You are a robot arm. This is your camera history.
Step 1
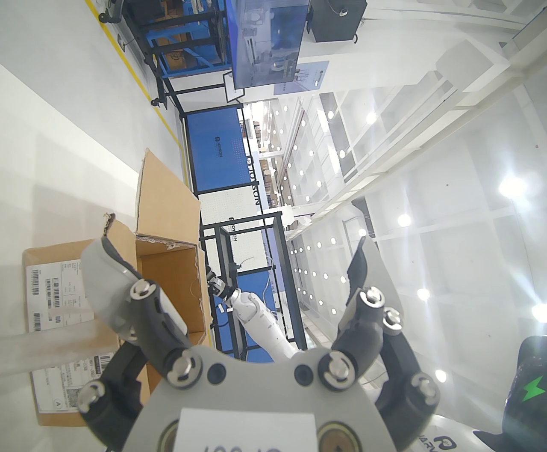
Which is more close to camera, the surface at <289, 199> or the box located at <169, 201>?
box located at <169, 201>
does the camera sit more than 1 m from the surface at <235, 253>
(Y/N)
Y
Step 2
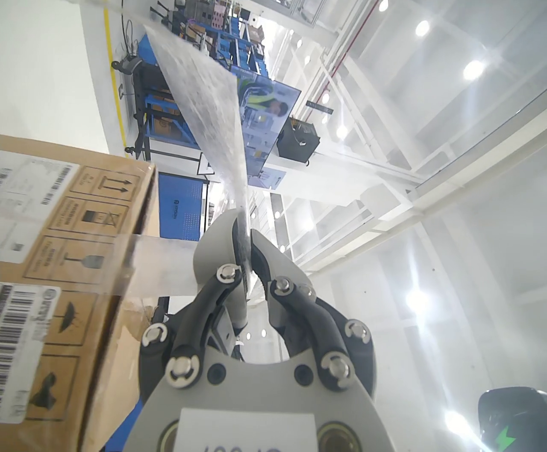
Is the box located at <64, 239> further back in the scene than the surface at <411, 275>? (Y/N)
N
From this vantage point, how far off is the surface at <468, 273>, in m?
3.67
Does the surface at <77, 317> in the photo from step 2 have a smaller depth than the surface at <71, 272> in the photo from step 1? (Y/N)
Y
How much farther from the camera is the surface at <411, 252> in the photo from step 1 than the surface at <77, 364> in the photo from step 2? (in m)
4.06
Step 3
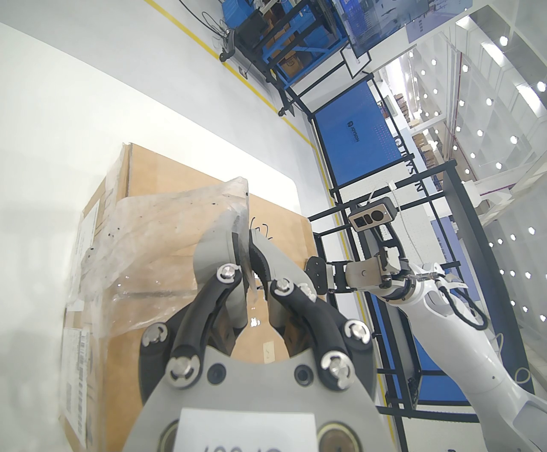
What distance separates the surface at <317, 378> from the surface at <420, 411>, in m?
0.94
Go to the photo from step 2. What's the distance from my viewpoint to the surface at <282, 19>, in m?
4.23
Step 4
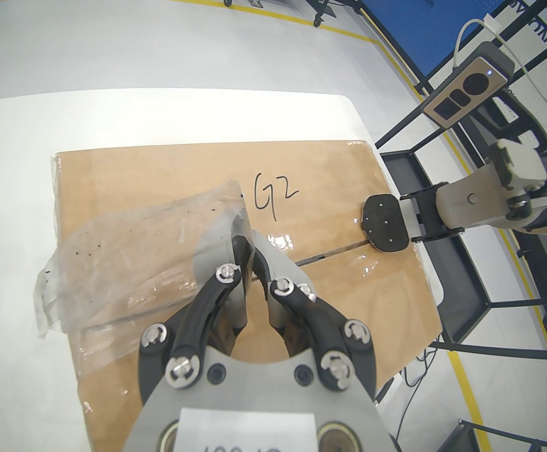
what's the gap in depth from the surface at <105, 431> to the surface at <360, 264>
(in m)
0.09
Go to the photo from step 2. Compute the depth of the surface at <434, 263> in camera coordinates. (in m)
4.27
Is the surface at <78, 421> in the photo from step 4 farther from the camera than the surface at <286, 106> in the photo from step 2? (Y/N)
N
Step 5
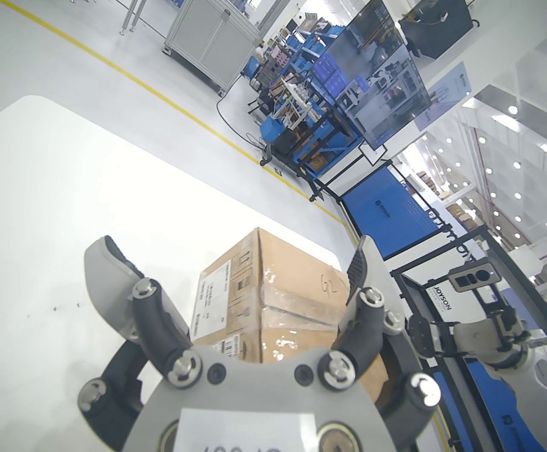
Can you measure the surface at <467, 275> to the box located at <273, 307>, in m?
0.32
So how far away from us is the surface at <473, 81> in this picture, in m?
2.62
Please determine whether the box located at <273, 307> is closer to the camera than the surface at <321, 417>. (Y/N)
N
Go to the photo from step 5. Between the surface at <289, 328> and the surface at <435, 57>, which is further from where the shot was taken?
surface at <435, 57>
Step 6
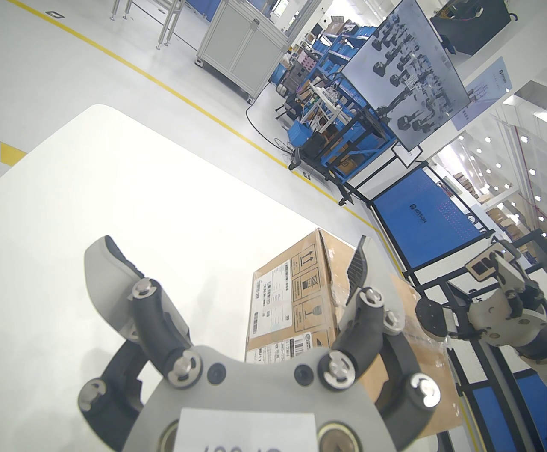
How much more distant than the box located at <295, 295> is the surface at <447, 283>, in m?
0.51
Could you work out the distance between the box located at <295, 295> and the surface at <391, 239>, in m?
3.70
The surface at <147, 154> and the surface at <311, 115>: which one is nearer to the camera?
surface at <147, 154>
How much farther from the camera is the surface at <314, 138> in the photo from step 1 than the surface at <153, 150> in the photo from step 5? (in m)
3.43
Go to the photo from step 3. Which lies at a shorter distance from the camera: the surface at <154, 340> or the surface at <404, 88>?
surface at <154, 340>
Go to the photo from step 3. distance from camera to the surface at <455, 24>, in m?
2.53
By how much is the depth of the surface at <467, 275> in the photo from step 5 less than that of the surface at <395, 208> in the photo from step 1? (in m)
4.02
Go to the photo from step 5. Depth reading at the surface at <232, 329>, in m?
0.23
